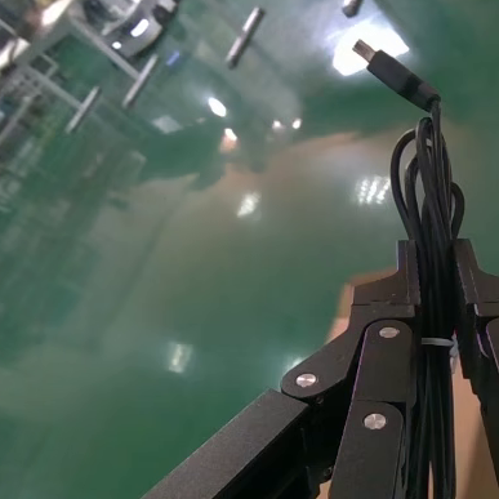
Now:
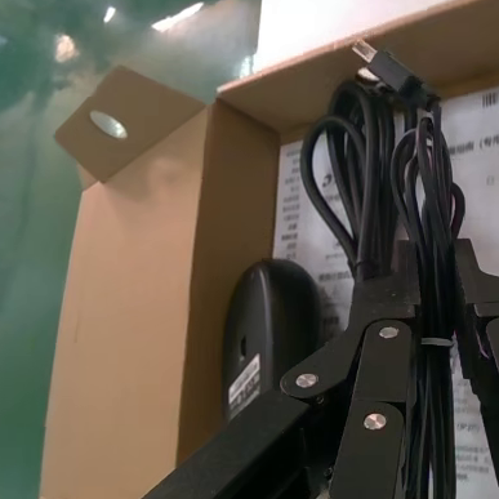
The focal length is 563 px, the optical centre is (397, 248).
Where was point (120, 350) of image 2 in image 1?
hidden
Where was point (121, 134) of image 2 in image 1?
hidden
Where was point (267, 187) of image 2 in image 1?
out of view
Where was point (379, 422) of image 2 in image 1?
on the gripper
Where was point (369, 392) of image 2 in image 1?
on the gripper
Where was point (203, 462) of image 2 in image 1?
on the gripper
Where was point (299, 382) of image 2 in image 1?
on the gripper
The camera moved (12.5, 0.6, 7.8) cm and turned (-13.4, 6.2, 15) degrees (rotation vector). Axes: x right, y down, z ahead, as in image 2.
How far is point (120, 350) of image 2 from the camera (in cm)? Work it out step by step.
Same point in image 1: hidden, so can't triangulate
Depth: about 33.8 cm
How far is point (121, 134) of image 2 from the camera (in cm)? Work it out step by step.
Same point in image 1: hidden, so can't triangulate
Depth: about 35.8 cm
